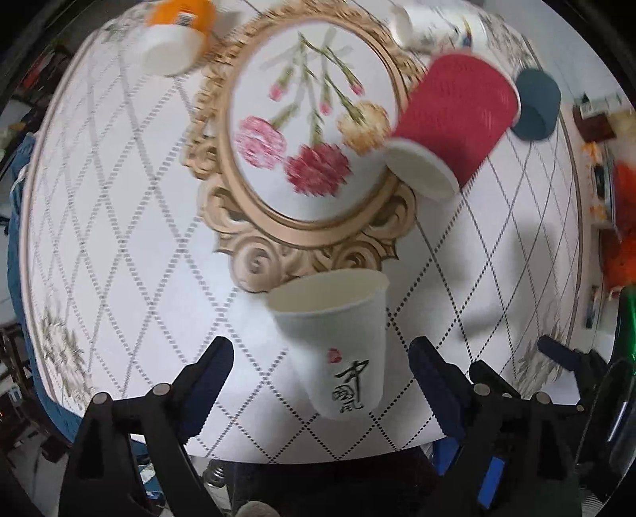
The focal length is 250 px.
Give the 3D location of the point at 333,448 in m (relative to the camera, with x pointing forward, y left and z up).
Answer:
(0.174, -0.013, -0.155)

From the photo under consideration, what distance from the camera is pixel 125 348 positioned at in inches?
6.07

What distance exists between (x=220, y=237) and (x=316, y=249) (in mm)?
66

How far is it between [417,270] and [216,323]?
0.491 feet

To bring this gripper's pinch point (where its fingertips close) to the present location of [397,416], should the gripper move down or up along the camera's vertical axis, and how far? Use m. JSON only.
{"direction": "down", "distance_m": 0.089}

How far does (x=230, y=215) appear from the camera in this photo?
153mm

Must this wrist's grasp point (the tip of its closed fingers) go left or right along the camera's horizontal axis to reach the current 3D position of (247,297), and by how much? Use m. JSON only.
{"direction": "left", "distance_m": 0.049}

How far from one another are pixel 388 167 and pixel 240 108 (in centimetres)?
12.0

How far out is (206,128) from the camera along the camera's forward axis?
5.72 inches

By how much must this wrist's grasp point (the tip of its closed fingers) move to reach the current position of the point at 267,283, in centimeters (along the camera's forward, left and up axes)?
(2.9, 3.4, 2.8)

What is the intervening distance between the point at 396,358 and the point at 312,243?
0.106 meters

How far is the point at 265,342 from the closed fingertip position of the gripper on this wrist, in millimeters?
51

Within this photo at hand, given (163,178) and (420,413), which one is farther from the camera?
(420,413)

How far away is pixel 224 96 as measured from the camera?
143 mm

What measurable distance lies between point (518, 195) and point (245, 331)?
272 mm

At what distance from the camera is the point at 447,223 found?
0.164 meters

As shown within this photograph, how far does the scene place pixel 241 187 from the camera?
15.2 cm

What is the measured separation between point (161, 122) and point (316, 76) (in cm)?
13.3

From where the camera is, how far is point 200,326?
158mm

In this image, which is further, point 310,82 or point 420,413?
point 420,413

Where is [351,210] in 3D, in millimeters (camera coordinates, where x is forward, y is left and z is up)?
(160, -22, 42)

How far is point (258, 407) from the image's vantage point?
166 mm

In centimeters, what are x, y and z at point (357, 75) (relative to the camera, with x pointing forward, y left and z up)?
(14.8, -3.2, 16.2)

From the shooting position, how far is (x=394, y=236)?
0.535ft

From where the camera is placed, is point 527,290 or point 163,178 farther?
point 527,290
